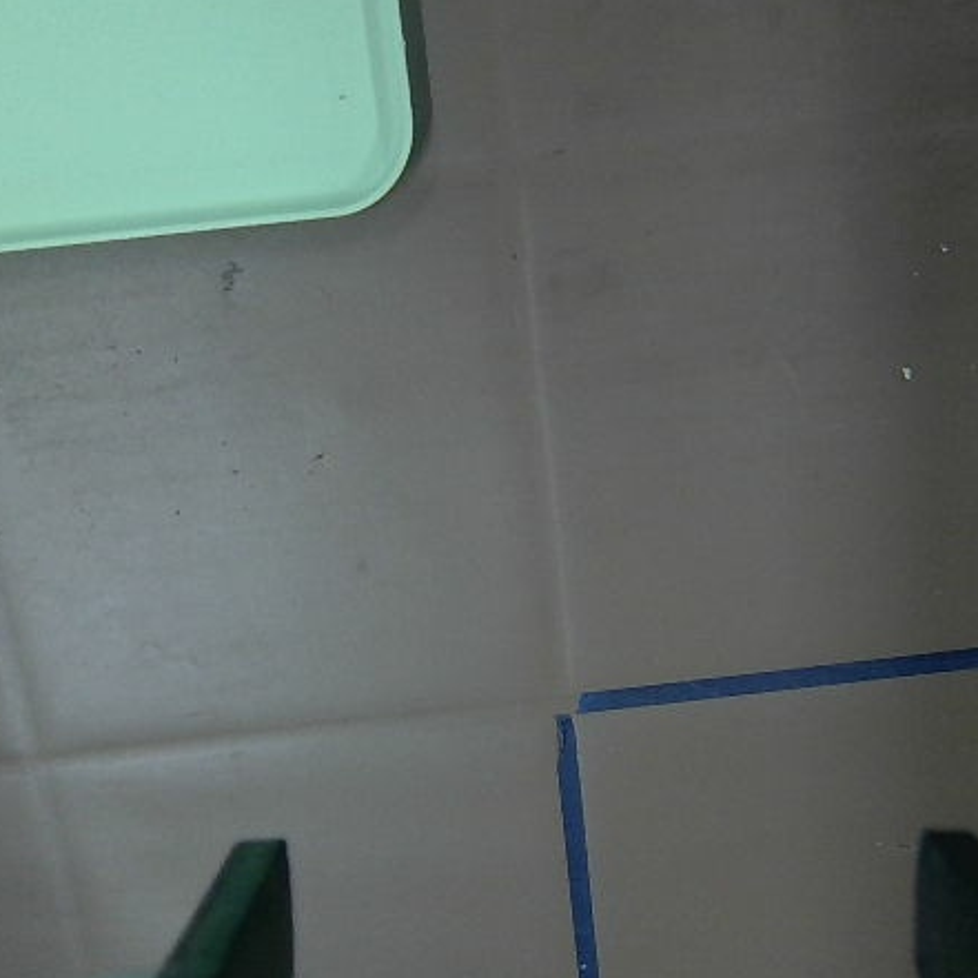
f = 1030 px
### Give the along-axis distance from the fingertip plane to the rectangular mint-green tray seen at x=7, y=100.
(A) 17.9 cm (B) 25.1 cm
B

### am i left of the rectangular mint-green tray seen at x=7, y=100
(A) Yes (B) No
B

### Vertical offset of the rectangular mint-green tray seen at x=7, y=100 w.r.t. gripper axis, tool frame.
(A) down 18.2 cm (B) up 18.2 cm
B

